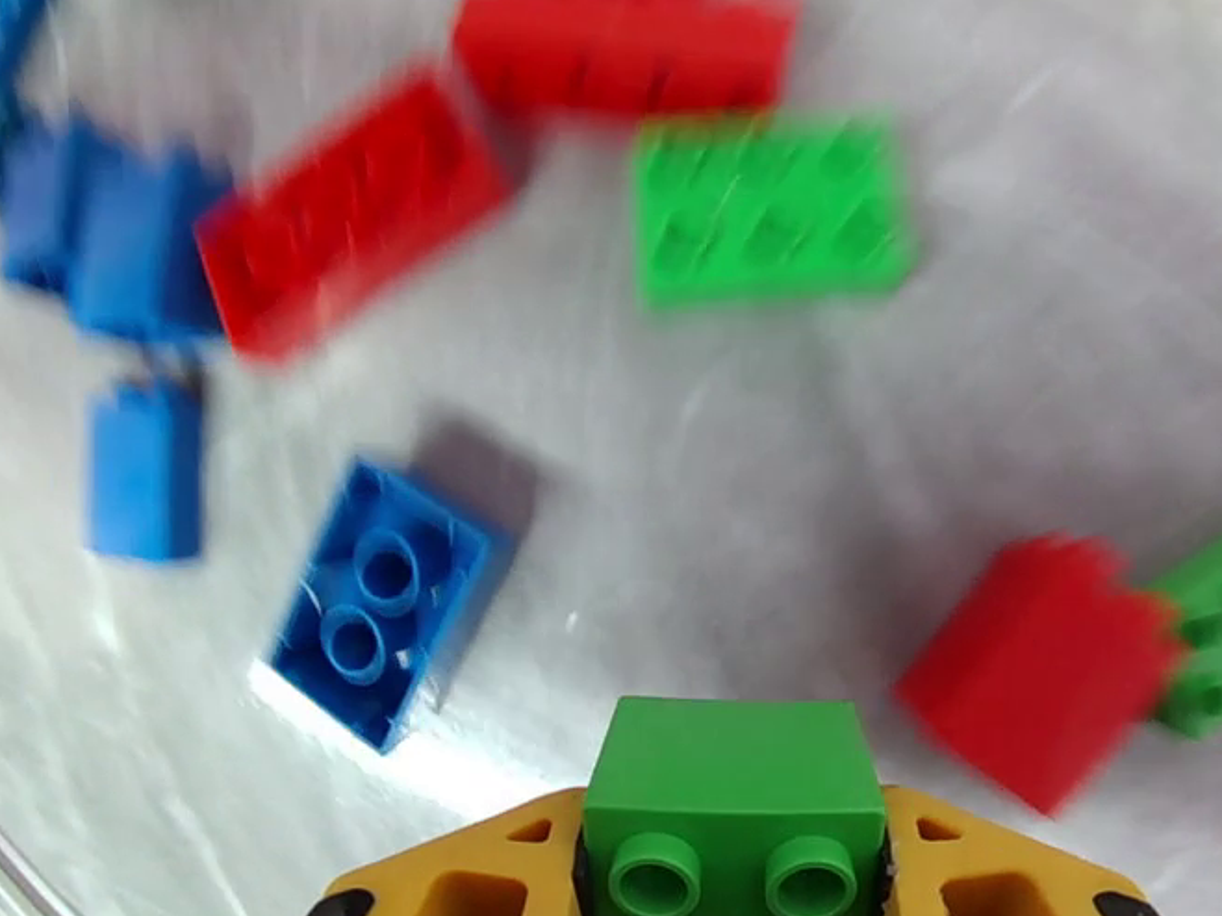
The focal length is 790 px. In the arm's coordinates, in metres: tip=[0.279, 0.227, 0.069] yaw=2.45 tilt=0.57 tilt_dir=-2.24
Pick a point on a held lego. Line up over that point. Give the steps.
Held lego: at (735, 772)
Where the gripper would land: (742, 825)
Offset right in the image ≈ 0.000 m
Offset up in the image ≈ 0.013 m
Image right, in the arm's axes = (cos(yaw), sin(yaw)) = (cos(2.45), sin(2.45)) = (-0.770, 0.638)
Image up, in the arm's axes = (-sin(yaw), cos(yaw)) = (-0.638, -0.770)
Move = offset right × image right + offset up × image up = 0.000 × (-0.770, 0.638) + 0.013 × (-0.638, -0.770) = (-0.008, -0.010) m
New position = tip + move = (0.279, 0.227) + (-0.008, -0.010) = (0.271, 0.217) m
Length of the move = √((-0.008)² + (-0.010)²) = 0.013 m
Already lined up (within 0.02 m)? 0.013 < 0.02, so yes
